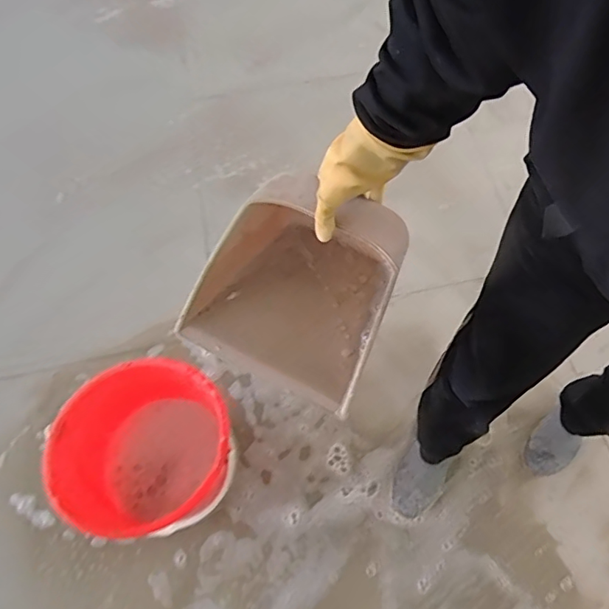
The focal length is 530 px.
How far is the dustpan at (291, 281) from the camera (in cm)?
69.3
